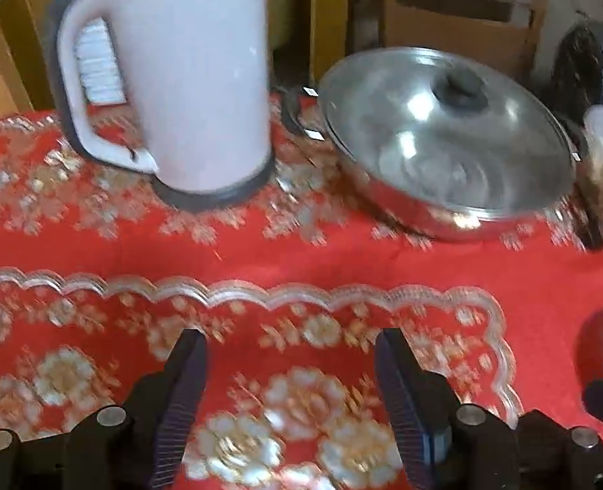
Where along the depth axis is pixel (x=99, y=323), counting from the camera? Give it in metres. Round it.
Pixel (x=99, y=323) lies at roughly 0.32 m from the camera.
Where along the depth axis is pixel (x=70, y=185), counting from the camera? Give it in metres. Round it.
Pixel (x=70, y=185) lies at roughly 0.42 m from the camera.
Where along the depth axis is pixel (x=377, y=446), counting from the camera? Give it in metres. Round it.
Pixel (x=377, y=446) lies at roughly 0.27 m from the camera.
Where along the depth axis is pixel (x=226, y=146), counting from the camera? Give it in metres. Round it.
Pixel (x=226, y=146) lies at roughly 0.36 m from the camera.
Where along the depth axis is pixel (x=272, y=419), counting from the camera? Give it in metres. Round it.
Pixel (x=272, y=419) lies at roughly 0.28 m from the camera.
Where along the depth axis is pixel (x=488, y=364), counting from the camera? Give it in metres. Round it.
Pixel (x=488, y=364) lies at roughly 0.31 m from the camera.
